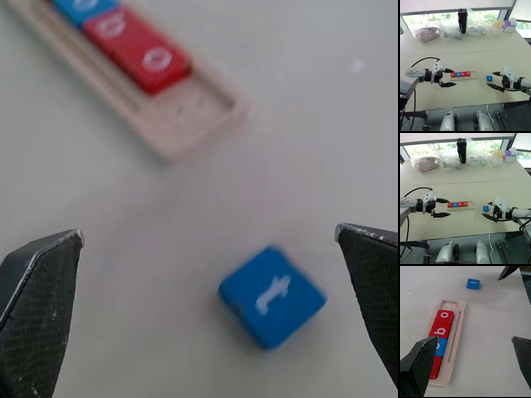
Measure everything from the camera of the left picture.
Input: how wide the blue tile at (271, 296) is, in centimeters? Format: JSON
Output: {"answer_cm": 2.7}
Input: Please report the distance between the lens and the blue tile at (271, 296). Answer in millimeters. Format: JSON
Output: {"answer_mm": 130}
